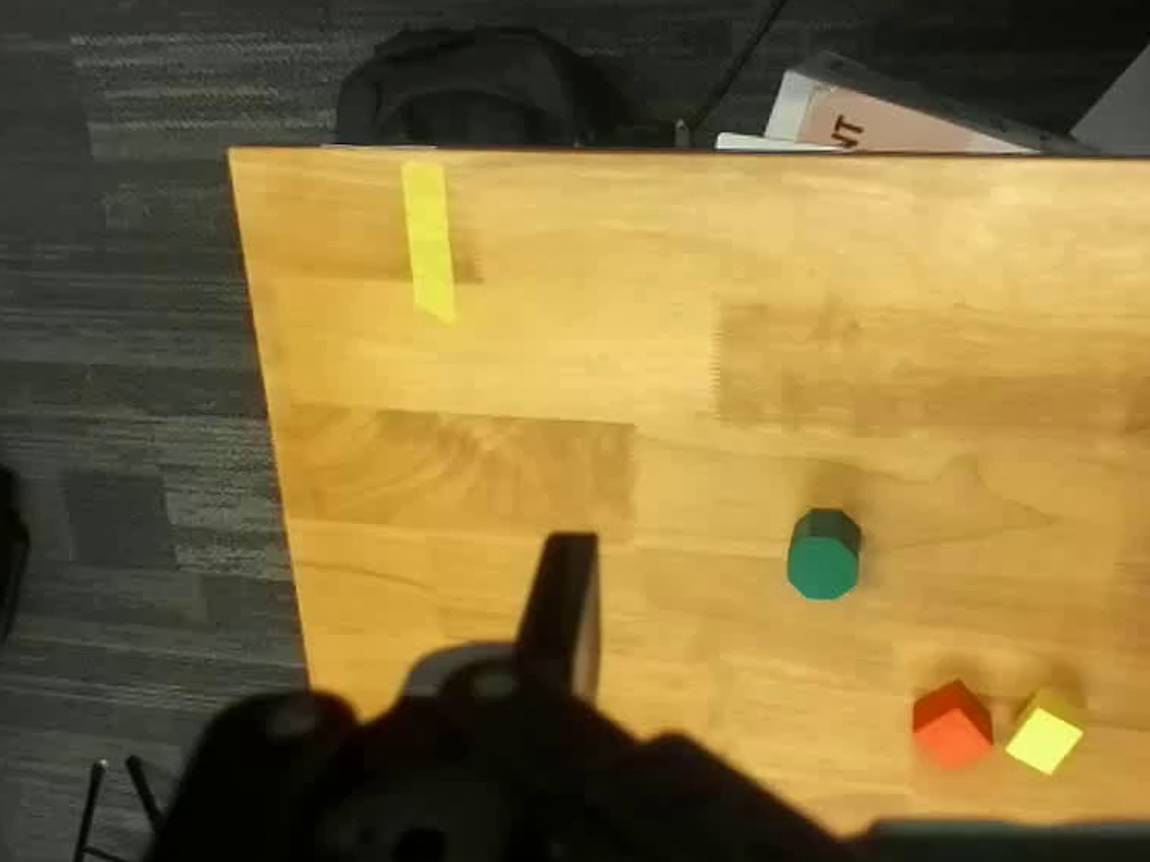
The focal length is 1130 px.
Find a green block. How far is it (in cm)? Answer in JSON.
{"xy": [823, 561], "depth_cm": 59.5}
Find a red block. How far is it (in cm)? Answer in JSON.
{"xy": [952, 724], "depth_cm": 62.8}
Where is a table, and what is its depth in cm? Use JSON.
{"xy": [989, 375], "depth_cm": 58.4}
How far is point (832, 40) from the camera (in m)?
1.255
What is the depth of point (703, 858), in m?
0.084
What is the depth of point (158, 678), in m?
1.799
